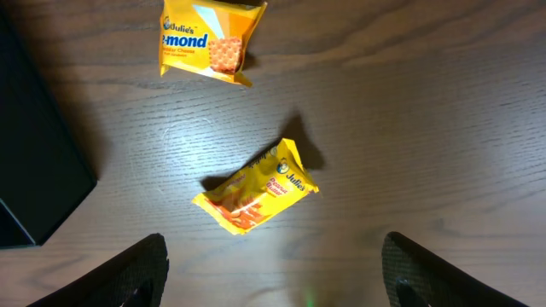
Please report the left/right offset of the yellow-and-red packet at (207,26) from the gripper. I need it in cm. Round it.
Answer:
4 cm to the left
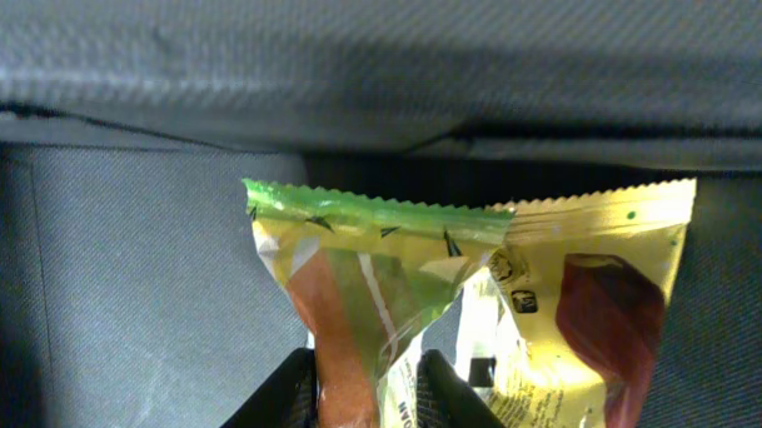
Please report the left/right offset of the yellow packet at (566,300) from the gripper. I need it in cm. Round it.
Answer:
5 cm to the right
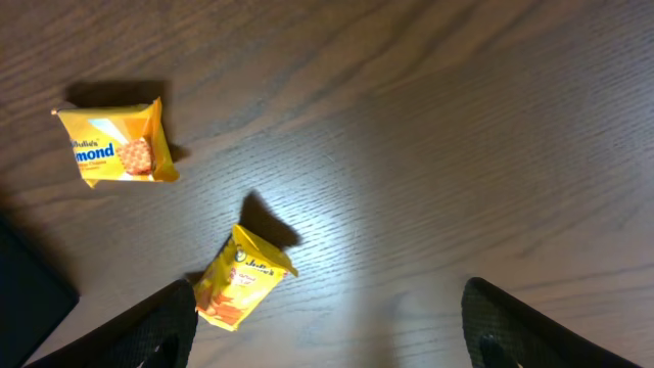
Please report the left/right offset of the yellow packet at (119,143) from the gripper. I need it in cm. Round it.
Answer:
14 cm to the left
